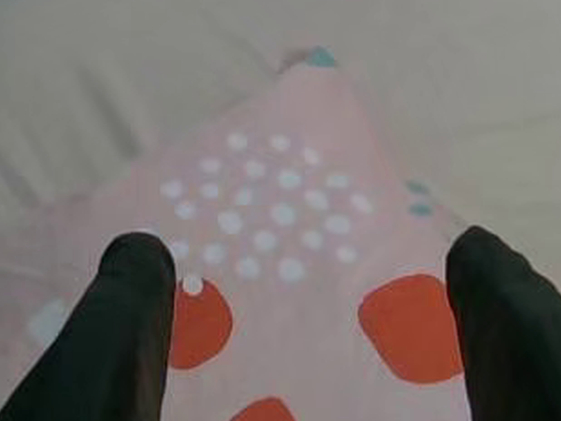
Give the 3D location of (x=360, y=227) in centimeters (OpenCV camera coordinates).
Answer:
(4.3, 0.9, 40.5)

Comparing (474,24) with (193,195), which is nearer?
(193,195)

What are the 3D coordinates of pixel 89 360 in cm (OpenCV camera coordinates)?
(-2.0, 1.5, 7.6)

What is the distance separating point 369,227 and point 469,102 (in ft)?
0.953

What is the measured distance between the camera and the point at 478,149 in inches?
24.08

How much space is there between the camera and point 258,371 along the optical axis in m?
0.344

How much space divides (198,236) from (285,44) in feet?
1.297

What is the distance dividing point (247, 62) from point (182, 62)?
0.227ft

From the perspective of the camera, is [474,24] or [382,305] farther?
[474,24]

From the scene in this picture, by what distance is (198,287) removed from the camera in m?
0.374

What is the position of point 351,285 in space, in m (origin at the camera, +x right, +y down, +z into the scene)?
(0.035, 0.037, 0.375)

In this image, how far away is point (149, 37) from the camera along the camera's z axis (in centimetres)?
78.0

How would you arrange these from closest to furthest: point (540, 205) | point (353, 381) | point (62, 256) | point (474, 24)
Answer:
point (353, 381) → point (62, 256) → point (540, 205) → point (474, 24)

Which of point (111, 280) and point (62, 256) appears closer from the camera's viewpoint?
point (111, 280)

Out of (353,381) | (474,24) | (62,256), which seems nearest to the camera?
(353,381)

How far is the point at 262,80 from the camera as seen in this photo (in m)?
0.709

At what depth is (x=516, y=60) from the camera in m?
0.679

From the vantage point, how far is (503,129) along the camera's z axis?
2.046ft

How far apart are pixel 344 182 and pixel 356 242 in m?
0.047

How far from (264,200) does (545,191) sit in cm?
26.7

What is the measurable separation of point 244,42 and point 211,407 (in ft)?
1.617

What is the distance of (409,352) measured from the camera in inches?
13.84

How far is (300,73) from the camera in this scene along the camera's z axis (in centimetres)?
50.9
